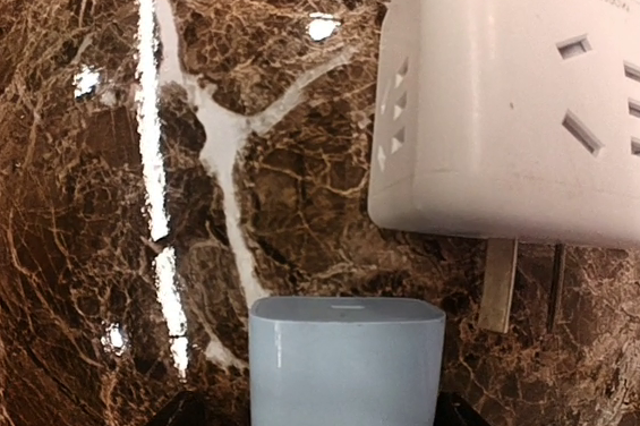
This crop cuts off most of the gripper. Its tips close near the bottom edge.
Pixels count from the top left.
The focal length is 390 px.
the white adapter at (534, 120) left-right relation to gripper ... right
